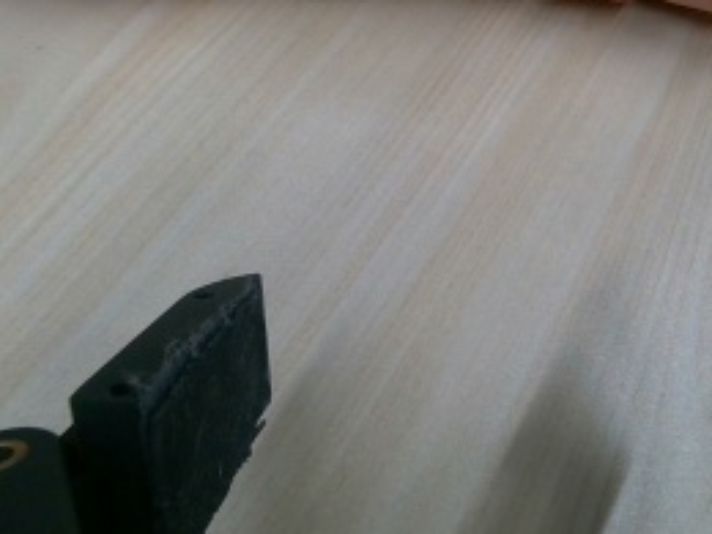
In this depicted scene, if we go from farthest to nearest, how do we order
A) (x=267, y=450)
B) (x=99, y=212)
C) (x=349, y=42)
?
1. (x=349, y=42)
2. (x=99, y=212)
3. (x=267, y=450)

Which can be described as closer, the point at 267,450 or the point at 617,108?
the point at 267,450

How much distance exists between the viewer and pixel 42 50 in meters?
0.150

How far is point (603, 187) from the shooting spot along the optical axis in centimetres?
13.7

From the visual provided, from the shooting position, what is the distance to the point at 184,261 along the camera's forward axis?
0.420 feet

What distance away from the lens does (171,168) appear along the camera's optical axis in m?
0.137

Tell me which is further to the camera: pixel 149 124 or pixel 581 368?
pixel 149 124

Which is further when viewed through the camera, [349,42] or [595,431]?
[349,42]

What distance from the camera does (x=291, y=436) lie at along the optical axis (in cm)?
11.4

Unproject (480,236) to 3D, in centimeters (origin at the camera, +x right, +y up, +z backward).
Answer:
(2.8, 0.7, -13.1)

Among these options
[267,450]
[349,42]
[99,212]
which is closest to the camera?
[267,450]

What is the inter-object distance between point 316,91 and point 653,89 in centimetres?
8.9

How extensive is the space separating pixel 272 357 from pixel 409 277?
32mm

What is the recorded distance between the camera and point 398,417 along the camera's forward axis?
115 millimetres

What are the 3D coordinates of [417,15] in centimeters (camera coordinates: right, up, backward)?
(1.7, 6.7, -15.8)

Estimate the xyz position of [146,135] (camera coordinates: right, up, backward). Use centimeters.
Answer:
(-4.6, 2.9, -14.1)

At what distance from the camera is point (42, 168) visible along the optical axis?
0.137m

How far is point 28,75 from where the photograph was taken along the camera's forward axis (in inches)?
5.78

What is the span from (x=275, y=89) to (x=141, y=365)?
95 millimetres

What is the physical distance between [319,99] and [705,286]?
10.1cm

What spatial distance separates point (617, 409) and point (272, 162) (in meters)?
0.092

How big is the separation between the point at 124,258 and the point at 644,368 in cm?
11.0

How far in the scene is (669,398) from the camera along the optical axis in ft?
0.379
